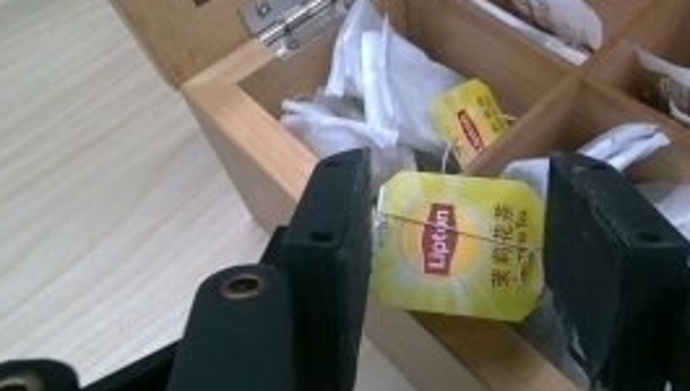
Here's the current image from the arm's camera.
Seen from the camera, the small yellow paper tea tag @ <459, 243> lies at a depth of 98 millimetres.
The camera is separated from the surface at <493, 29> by 164 millimetres.
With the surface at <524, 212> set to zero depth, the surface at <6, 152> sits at 169 millimetres.
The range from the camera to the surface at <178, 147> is 256 millimetres.
